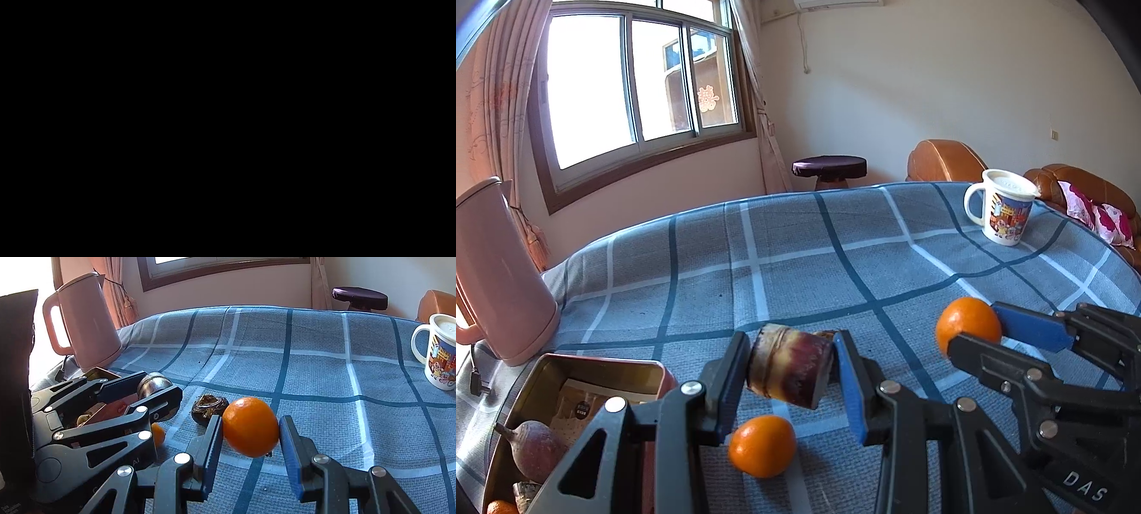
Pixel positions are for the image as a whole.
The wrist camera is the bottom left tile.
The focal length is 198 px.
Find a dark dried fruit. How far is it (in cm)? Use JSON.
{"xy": [209, 407], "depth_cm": 20.0}
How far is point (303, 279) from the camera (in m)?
2.015
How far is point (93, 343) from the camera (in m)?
0.357
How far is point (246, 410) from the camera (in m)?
0.115
